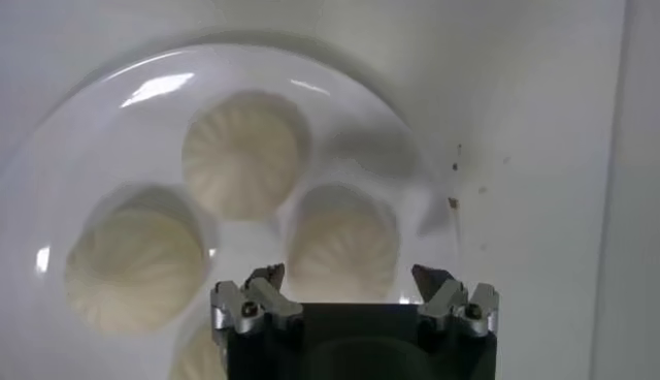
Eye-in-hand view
Q: ok so the spot at (480, 201) and the spot at (35, 151), which one is further away from the camera in this shot
A: the spot at (480, 201)
Q: The spot at (543, 25): how much farther than the spot at (104, 257)?
A: 7.0 cm
Q: Depth reading at the spot at (167, 23)?
A: 24.0 cm
Q: the depth at the spot at (54, 56)?
A: 22.9 cm
Q: What distance is the spot at (285, 143) from the camera at?
A: 24.5 cm
